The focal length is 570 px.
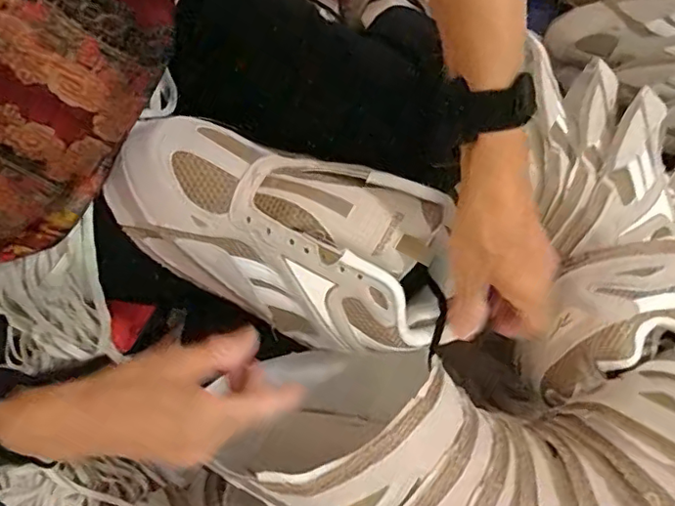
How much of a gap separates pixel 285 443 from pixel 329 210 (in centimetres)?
20.3

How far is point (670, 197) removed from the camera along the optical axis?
492 millimetres

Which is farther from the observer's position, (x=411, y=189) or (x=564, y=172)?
(x=564, y=172)

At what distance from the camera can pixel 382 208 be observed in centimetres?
36.4

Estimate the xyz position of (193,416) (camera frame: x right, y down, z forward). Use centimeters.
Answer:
(-8.1, 9.2, 32.0)

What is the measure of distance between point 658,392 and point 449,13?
0.830 feet

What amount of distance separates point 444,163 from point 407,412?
0.716 ft

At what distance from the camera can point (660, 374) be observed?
35.3 cm

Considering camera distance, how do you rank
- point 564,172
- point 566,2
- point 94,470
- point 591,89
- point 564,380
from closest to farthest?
point 564,380, point 564,172, point 591,89, point 94,470, point 566,2

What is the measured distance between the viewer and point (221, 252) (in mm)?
382

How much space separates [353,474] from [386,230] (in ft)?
0.488

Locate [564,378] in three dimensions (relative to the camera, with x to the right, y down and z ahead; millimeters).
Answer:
(156, 86, 390)

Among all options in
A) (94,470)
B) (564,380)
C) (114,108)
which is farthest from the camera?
(94,470)

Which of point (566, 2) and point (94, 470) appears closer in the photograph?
point (94, 470)

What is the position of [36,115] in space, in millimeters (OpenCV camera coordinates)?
(-146, -67, 275)

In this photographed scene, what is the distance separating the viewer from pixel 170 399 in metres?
0.322

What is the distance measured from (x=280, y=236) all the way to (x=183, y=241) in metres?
0.070

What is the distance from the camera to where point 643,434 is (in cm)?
33.5

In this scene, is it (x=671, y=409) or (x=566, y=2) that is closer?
(x=671, y=409)

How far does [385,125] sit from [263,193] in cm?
15.1

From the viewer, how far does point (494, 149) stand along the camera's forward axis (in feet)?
1.013

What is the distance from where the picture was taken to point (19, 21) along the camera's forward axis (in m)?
0.247

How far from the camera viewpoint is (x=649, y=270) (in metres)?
0.402
